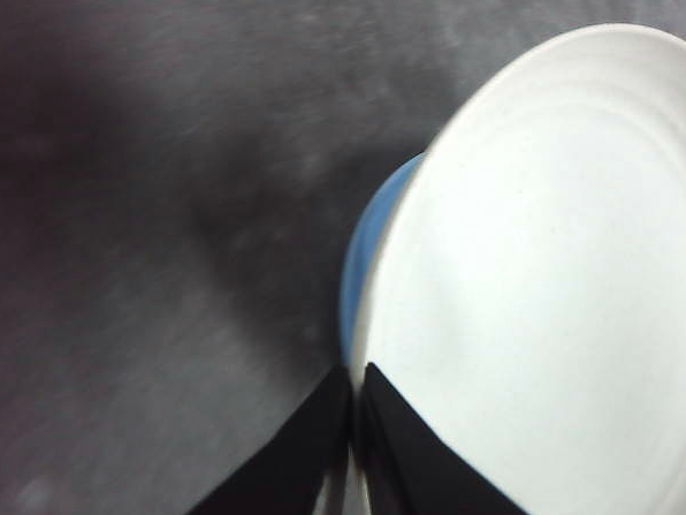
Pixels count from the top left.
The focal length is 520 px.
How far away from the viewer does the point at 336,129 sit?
Estimated at 29.5 centimetres.
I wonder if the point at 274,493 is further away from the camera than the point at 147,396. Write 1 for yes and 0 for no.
0
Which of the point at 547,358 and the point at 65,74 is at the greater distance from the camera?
It would be the point at 65,74.
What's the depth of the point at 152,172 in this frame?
It's about 24.5 centimetres away.
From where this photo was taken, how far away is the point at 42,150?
Approximately 22.6 centimetres.
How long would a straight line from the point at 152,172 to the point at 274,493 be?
Best guess: 20.2 centimetres.
